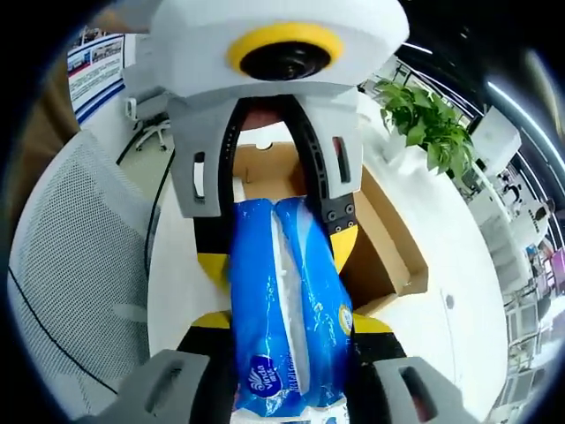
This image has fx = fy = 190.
camera to the spot at pixel (x=280, y=232) distance pls
(in cm) Roughly is fine. Answer: around 10 centimetres
Is the spot at pixel (x=358, y=149) nearer to the camera than the spot at pixel (x=427, y=252), or the other way round? Answer: the spot at pixel (x=358, y=149)
How far away does the spot at pixel (x=273, y=318) sit from the point where this was shot? (in cm) Roughly is fine. Answer: around 7 centimetres
What is the distance between the camera and the spot at pixel (x=165, y=135)? (in cm) Roughly is fine. Answer: around 153 centimetres
